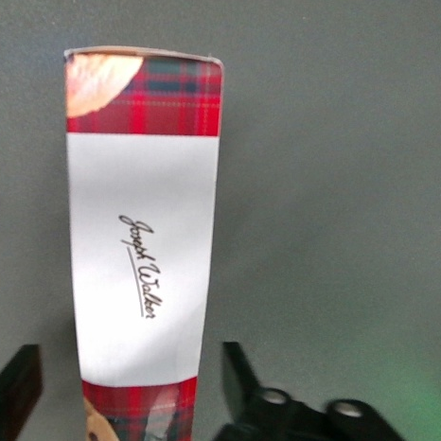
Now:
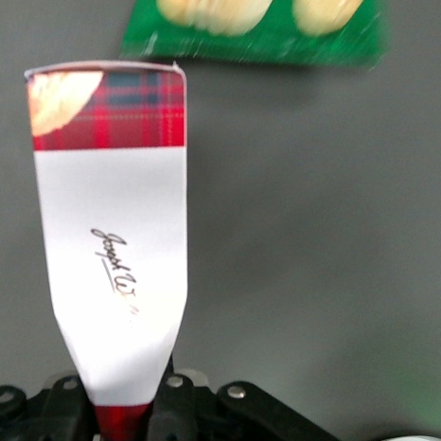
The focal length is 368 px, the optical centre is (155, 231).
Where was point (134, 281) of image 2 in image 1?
moved
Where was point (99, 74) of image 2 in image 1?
moved
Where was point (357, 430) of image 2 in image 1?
out of view
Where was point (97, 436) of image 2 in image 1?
moved
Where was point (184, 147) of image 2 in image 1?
moved
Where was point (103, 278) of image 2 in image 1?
moved
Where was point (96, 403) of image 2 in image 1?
on the gripper
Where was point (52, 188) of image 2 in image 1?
moved
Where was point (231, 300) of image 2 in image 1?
[312, 123]
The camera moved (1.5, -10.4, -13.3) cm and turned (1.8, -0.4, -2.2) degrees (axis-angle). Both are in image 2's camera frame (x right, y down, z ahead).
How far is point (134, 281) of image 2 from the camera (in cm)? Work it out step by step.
Match in image 1: it moved, so can't triangulate
Estimated depth ≈ 9.9 cm
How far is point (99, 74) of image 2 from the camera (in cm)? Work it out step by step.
Match in image 1: it moved, so can't triangulate
Estimated depth ≈ 8.6 cm
